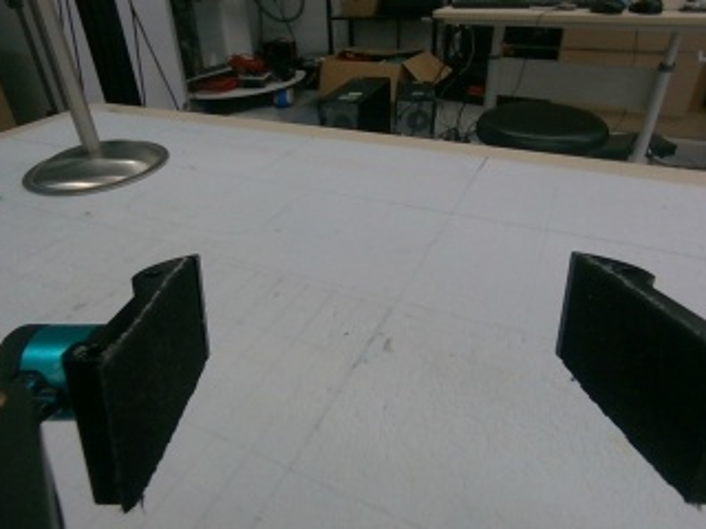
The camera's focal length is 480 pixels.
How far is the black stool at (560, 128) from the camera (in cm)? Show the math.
Physical span ≈ 29.6 cm
Endpoints: (480, 119), (607, 134)
Span in pixels = sqrt((607 - 480)^2 + (134 - 119)^2) = 128 px
Depth = focal length * physical span / span in pixels = 480 * 29.6 / 128 = 111.0 cm
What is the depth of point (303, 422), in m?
0.225
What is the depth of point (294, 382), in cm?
24.6
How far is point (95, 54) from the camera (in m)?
1.409
